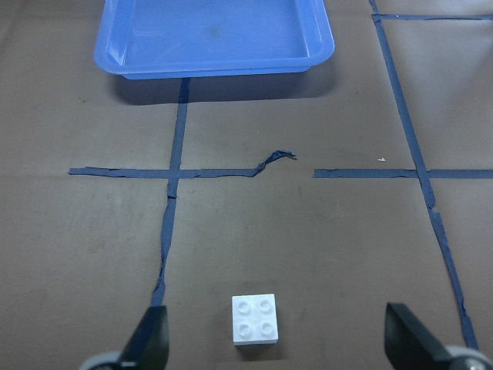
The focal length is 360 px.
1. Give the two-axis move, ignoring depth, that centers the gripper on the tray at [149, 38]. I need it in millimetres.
left by 137, then up by 215
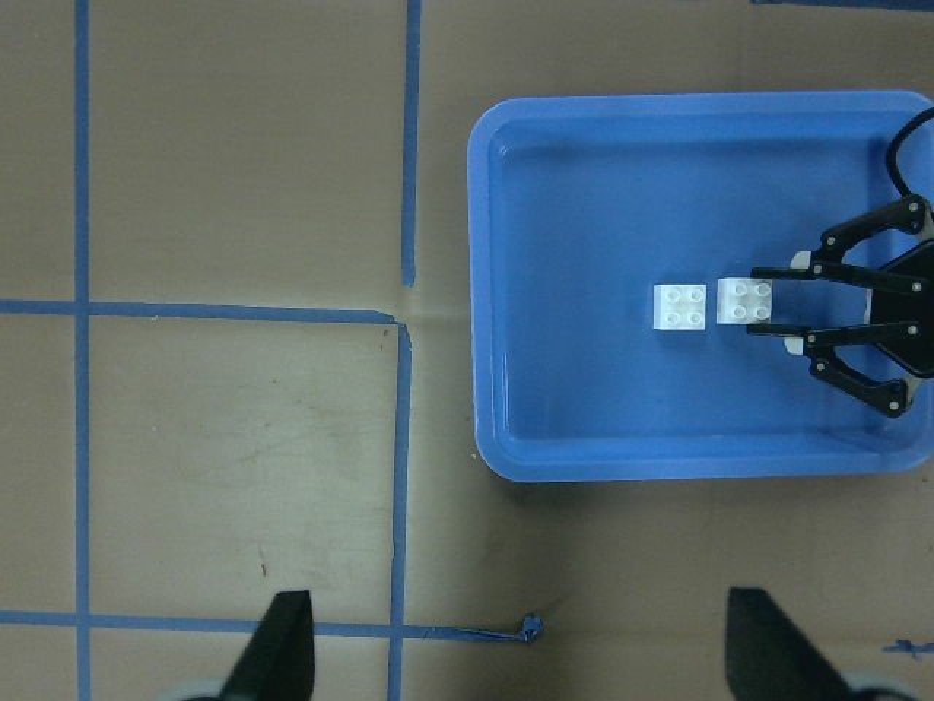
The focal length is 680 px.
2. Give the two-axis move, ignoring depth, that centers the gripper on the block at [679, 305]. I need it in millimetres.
right by 135, then up by 57
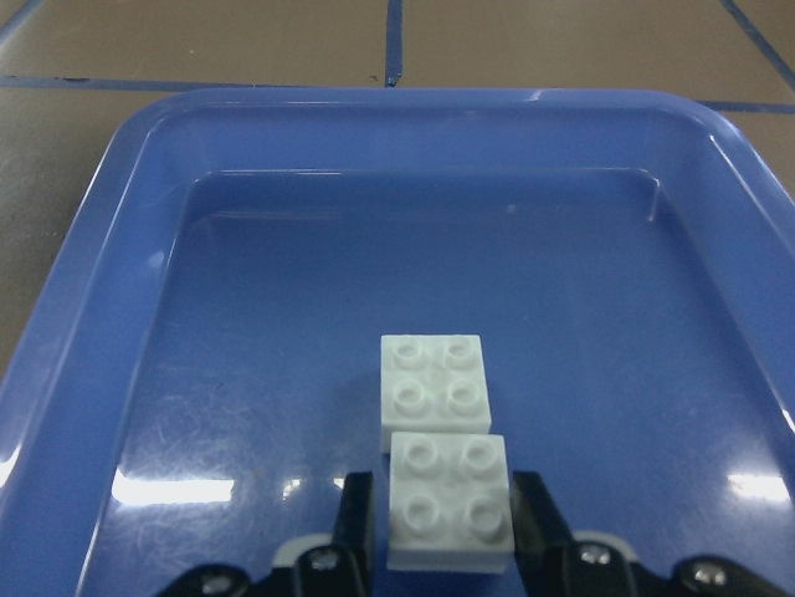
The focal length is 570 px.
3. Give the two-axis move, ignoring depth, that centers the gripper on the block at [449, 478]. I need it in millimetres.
right by 1, then up by 12
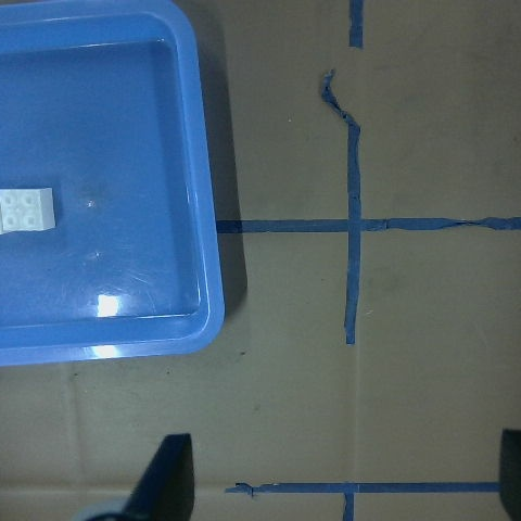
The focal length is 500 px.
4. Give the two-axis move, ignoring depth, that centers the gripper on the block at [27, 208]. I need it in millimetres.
left by 230, then up by 77
